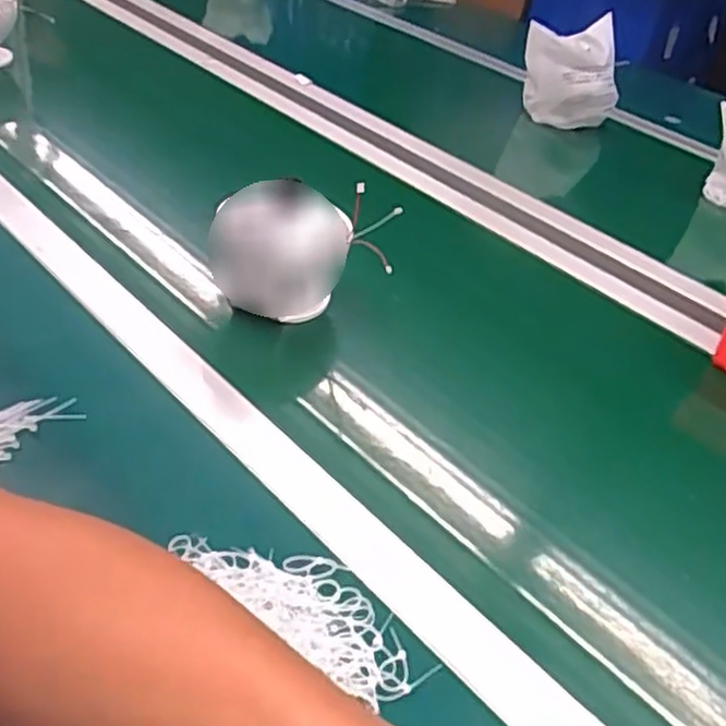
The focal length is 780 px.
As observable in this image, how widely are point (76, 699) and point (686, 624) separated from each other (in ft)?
2.546

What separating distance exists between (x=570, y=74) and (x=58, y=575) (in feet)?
3.417

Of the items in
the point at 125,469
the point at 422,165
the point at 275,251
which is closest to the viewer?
the point at 125,469

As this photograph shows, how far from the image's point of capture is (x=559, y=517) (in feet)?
3.018

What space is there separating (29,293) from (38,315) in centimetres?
2.5

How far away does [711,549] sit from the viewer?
0.843m

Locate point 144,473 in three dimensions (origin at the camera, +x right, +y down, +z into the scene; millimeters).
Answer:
(-148, 74, 536)

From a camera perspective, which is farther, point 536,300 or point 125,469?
point 536,300

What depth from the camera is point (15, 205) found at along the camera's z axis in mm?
764

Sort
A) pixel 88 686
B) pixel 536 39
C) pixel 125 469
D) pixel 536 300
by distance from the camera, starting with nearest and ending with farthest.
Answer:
1. pixel 88 686
2. pixel 125 469
3. pixel 536 300
4. pixel 536 39

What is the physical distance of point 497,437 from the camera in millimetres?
881

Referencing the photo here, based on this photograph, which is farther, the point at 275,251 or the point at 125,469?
the point at 275,251

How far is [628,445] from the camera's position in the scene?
83.7cm

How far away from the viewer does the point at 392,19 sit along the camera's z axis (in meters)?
1.679

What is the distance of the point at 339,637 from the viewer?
442 mm

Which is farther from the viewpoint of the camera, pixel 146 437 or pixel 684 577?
pixel 684 577

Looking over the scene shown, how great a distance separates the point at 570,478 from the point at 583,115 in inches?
22.81

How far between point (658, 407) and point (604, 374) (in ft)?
0.210

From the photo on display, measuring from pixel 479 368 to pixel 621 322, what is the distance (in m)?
0.155

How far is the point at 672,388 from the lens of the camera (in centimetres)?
77.7

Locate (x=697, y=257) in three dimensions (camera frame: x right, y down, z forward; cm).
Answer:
(47.9, -15.1, 108.9)

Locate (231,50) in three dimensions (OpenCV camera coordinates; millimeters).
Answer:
(-208, -494, 1202)

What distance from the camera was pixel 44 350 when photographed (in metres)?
0.627
